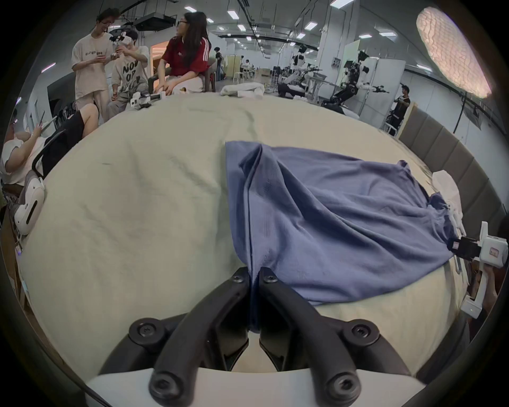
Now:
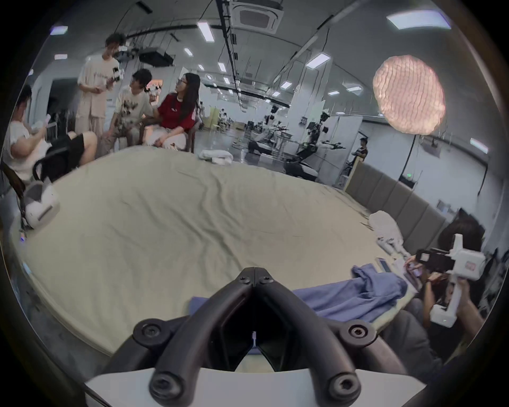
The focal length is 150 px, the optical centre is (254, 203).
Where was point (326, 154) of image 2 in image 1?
[366, 99]
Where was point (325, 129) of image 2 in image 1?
[366, 69]
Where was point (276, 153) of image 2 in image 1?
[310, 96]
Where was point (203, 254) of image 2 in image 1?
[225, 243]
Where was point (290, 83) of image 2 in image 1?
[315, 24]
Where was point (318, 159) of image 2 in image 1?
[358, 104]
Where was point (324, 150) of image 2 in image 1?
[365, 94]
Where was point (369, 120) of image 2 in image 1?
[408, 68]
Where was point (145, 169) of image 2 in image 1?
[147, 117]
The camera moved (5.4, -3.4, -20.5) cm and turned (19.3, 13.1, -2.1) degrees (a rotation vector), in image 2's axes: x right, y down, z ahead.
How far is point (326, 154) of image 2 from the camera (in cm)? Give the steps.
Match in image 1: (366, 99)
Lens distortion: too large to triangulate
Depth ~ 341.1 cm
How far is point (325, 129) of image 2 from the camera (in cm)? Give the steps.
Match in image 1: (366, 69)
Lens distortion: too large to triangulate
Depth ~ 235.1 cm
